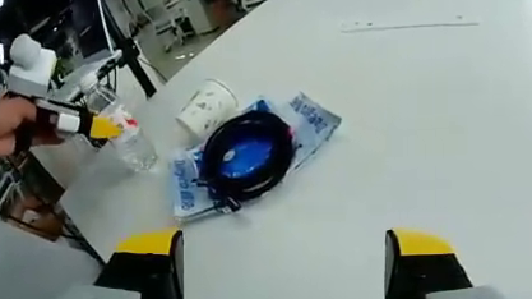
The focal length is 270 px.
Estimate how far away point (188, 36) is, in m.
4.494
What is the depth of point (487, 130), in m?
0.225
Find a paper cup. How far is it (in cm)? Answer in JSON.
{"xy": [214, 104], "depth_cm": 38.7}
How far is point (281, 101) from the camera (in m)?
0.414
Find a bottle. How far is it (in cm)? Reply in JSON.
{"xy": [134, 151], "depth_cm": 35.9}
